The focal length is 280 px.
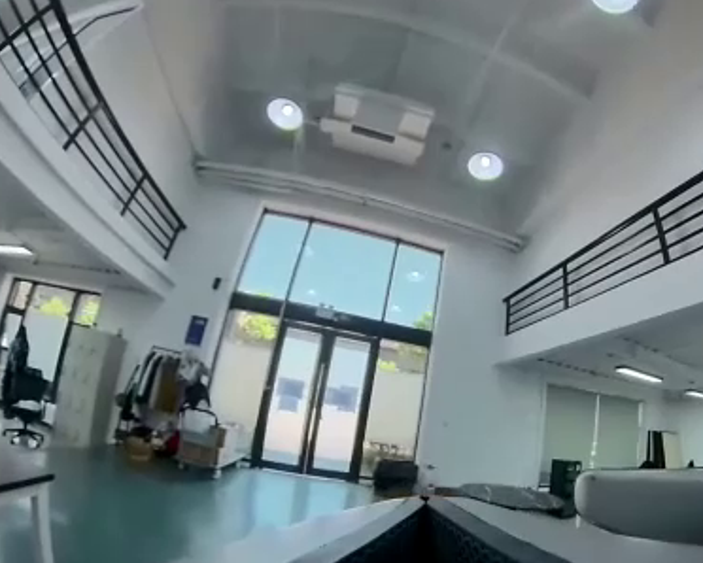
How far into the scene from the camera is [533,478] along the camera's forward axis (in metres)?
3.167

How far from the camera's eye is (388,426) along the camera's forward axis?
3814 mm

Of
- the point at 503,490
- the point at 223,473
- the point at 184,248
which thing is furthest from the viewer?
the point at 184,248

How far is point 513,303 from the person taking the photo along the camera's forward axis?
4.183 m

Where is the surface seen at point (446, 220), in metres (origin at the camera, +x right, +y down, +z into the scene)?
(1.517, -1.061, 4.644)

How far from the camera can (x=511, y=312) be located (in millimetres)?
4164

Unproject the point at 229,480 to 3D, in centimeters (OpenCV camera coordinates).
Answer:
(-155.6, 218.8, 280.1)

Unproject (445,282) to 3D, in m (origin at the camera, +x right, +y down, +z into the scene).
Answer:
(1.493, -0.023, 4.529)

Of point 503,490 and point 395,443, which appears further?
point 395,443

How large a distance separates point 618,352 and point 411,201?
390.5 cm

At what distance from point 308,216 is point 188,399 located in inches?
130.79

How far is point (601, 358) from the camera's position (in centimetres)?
300.4

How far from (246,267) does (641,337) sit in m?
5.554

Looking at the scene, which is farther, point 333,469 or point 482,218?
point 482,218

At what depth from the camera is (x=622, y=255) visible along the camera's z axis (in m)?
2.209

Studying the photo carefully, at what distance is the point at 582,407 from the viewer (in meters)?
3.744

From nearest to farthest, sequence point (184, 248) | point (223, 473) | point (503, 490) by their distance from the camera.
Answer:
point (503, 490) < point (223, 473) < point (184, 248)

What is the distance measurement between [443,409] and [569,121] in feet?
15.121

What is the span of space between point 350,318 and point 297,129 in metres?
2.917

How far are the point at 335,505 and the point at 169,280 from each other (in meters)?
3.841

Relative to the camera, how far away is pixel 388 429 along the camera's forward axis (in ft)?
12.437

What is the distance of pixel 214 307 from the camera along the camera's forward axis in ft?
13.736

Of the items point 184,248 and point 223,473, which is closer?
point 223,473
